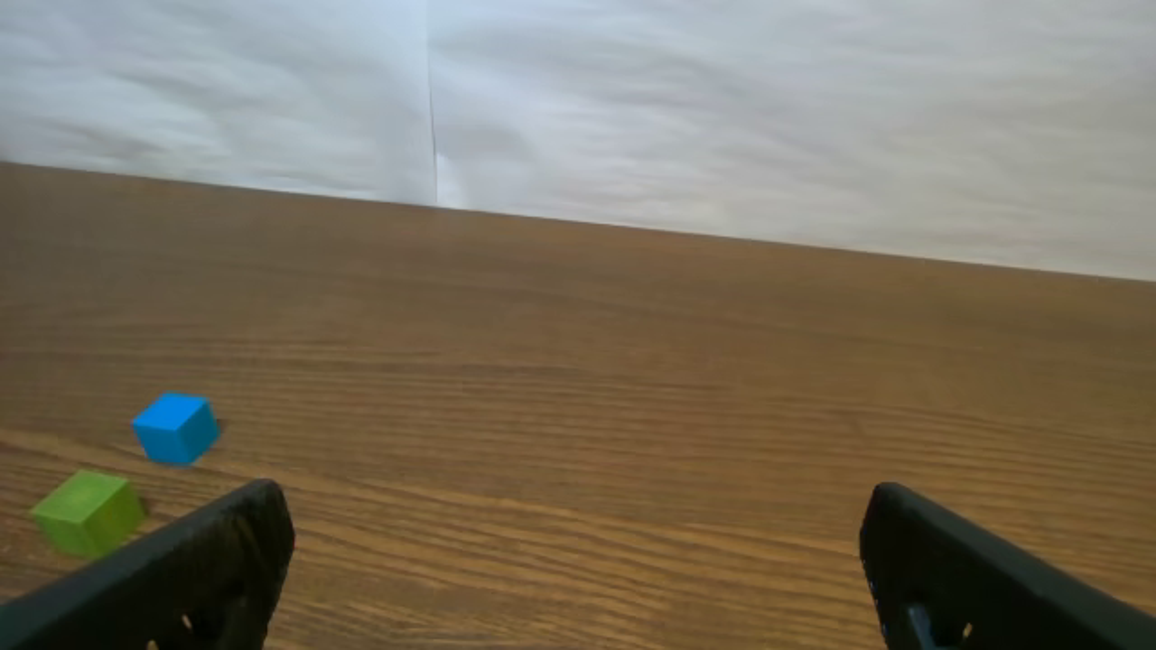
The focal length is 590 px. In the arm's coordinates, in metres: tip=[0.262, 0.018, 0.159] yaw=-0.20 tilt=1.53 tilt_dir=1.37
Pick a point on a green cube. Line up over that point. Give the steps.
Green cube: at (91, 513)
Where the gripper would land: below the picture
Offset right in the picture ≈ -0.210 m
Offset up in the picture ≈ 0.108 m
Picture right, in the arm's axes = (cos(yaw), sin(yaw)) = (cos(-0.20), sin(-0.20)) = (0.980, -0.199)
Picture up, in the arm's axes = (-sin(yaw), cos(yaw)) = (0.199, 0.980)
Move = offset right × picture right + offset up × picture up = -0.210 × (0.980, -0.199) + 0.108 × (0.199, 0.980) = (-0.184, 0.148) m
Target = tip + move = (0.262, 0.018) + (-0.184, 0.148) = (0.078, 0.166) m
Distance to move = √((-0.184)² + 0.148²) = 0.236 m
Already lined up (within 0.02 m)? 0.236 ≥ 0.02, so no
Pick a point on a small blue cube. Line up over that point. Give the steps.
Small blue cube: at (174, 427)
Where the gripper would land: below the picture
Offset right in the picture ≈ -0.210 m
Offset up in the picture ≈ 0.170 m
Picture right, in the arm's axes = (cos(yaw), sin(yaw)) = (cos(-0.20), sin(-0.20)) = (0.980, -0.199)
Picture up, in the arm's axes = (-sin(yaw), cos(yaw)) = (0.199, 0.980)
Move = offset right × picture right + offset up × picture up = -0.210 × (0.980, -0.199) + 0.170 × (0.199, 0.980) = (-0.172, 0.208) m
Target = tip + move = (0.262, 0.018) + (-0.172, 0.208) = (0.090, 0.226) m
Distance to move = √((-0.172)² + 0.208²) = 0.270 m
Already lined up (within 0.02 m)? 0.270 ≥ 0.02, so no
